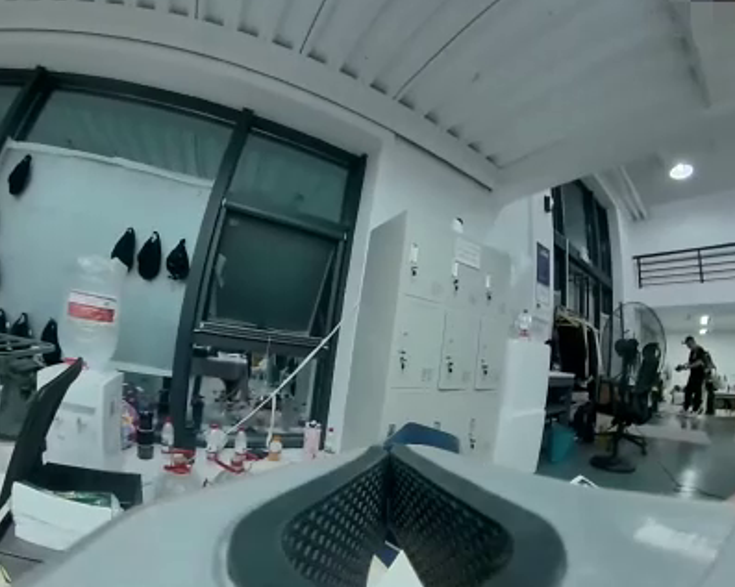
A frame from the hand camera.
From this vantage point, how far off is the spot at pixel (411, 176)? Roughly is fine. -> 206 cm
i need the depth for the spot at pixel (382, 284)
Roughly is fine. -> 150 cm
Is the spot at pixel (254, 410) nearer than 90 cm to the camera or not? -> No
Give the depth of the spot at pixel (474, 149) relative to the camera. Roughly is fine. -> 229 cm
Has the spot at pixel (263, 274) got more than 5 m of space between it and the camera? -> No
